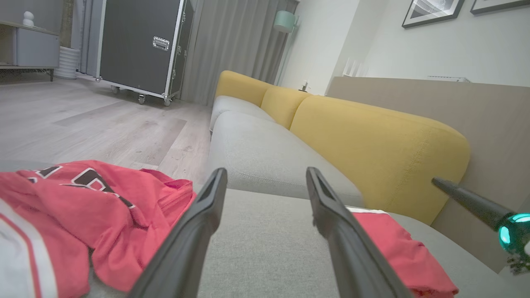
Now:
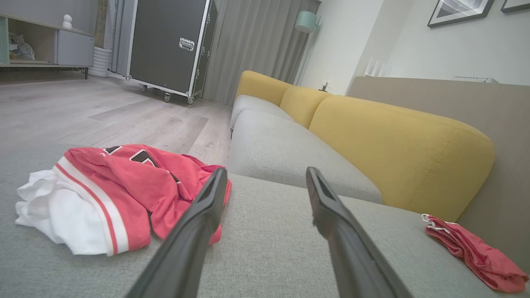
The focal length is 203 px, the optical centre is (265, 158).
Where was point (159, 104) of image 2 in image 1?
[133, 106]
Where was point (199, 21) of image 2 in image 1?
[173, 19]
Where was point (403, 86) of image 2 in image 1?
[380, 86]
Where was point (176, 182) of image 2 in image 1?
[128, 207]
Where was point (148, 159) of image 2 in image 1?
[96, 180]
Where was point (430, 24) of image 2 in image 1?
[404, 24]
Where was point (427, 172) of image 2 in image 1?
[406, 173]
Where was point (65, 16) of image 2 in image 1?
[26, 13]
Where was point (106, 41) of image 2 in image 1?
[74, 40]
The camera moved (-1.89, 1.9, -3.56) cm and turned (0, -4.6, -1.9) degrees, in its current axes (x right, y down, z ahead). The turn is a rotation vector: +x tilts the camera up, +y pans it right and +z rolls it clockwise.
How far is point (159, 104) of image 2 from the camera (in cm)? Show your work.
Match in image 1: (133, 106)
Lens distortion: small
With the camera's turn undone = (133, 106) rotated by (0, 4.6, 1.9) degrees = (157, 105)
Shift in x = 157 - 159 = -2 px, too small to triangulate
Estimated depth: about 222.2 cm
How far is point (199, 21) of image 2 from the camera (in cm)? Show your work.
Match in image 1: (173, 19)
Lens distortion: small
With the camera's turn undone = (173, 19) rotated by (0, 4.6, 1.9) degrees = (196, 21)
Shift in x = 196 - 199 = -3 px, too small to triangulate
Estimated depth: about 212.7 cm
